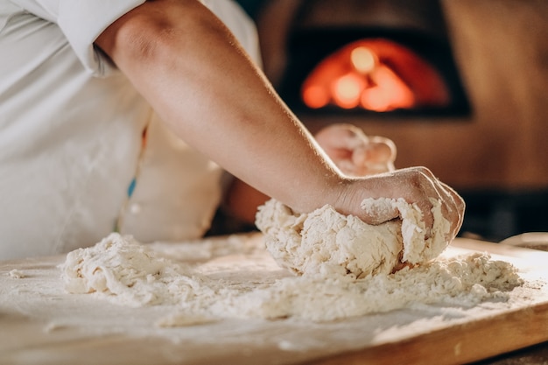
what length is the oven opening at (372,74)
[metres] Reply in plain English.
Around 0.47m long.

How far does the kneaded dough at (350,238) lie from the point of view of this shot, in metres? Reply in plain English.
The kneaded dough at (350,238) sits about 1.00m away.

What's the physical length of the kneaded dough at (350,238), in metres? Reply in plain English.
close to 0.20m

